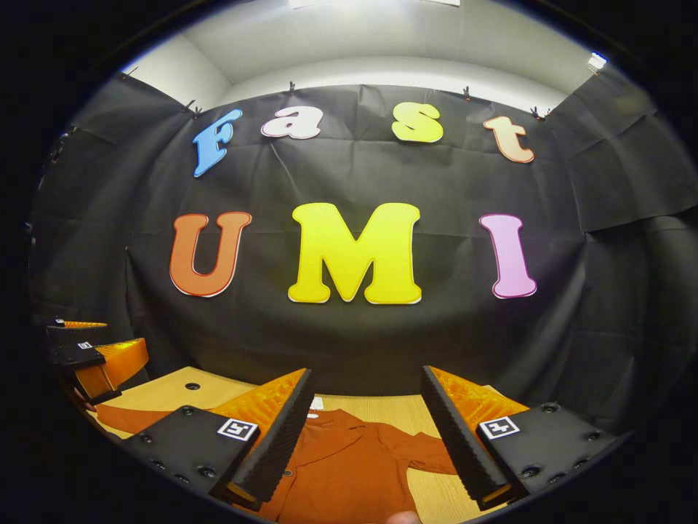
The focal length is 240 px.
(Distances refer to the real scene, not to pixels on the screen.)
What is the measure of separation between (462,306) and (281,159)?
766 mm

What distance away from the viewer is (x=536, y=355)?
555mm

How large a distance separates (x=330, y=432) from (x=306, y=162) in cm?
86.3

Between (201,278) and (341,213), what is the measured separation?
49.1cm

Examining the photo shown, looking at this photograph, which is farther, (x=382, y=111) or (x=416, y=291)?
(x=382, y=111)

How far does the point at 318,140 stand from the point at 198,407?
1.03 m

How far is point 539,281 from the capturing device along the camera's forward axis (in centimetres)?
56.1

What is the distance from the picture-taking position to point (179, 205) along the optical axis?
0.67m

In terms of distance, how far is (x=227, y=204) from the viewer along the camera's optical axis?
66.6 centimetres

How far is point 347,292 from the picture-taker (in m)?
0.60

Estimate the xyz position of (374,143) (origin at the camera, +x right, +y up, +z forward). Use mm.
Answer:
(81, 465, 709)

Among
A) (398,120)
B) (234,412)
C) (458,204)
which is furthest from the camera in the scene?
(398,120)

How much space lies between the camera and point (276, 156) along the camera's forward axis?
0.69 metres

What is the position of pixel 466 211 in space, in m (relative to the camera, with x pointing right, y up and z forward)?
(0.357, 0.180, 0.636)

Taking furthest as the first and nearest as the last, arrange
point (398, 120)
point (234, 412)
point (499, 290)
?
point (398, 120), point (499, 290), point (234, 412)

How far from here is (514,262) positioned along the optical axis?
0.58m

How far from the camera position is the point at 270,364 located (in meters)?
0.63

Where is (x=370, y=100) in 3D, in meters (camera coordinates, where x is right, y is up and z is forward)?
(0.069, 0.757, 0.743)

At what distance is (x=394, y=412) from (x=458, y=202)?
2.416ft

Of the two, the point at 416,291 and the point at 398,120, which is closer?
the point at 416,291

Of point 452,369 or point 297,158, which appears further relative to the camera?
point 297,158

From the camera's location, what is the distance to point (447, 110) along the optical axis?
0.72 metres

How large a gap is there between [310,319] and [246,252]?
0.29 meters
